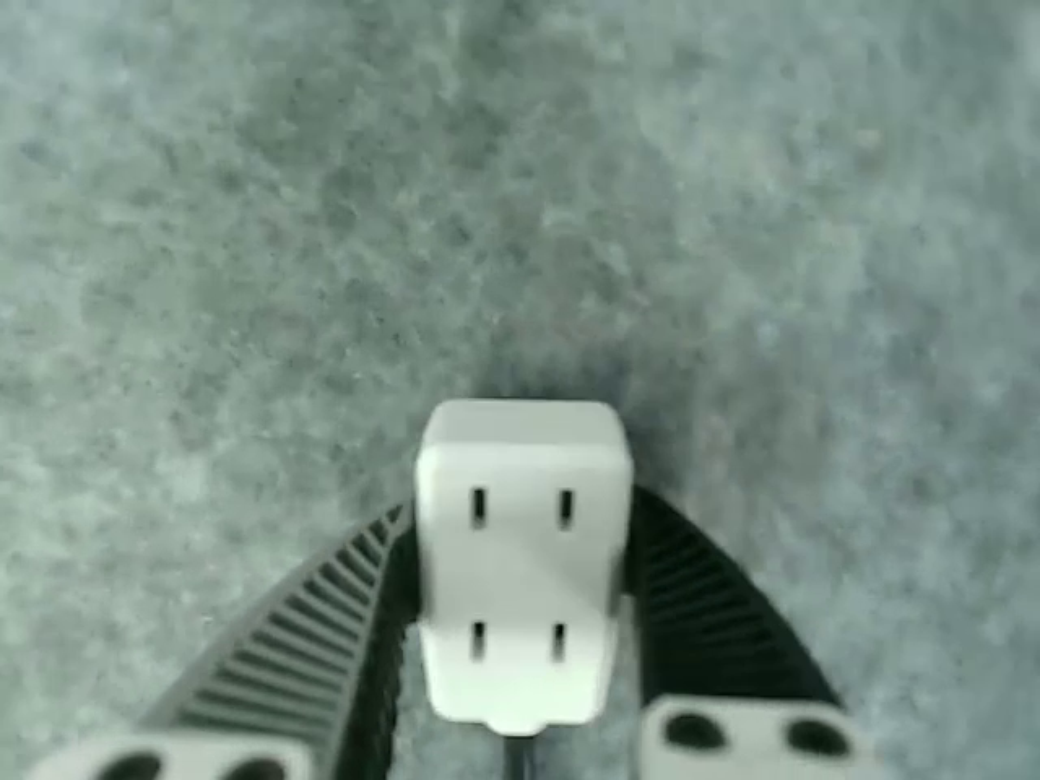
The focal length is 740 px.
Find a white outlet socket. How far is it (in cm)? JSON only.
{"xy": [524, 587], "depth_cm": 9.9}
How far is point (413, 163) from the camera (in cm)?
10.5
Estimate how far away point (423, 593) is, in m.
0.103
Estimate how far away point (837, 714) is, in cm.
7.2
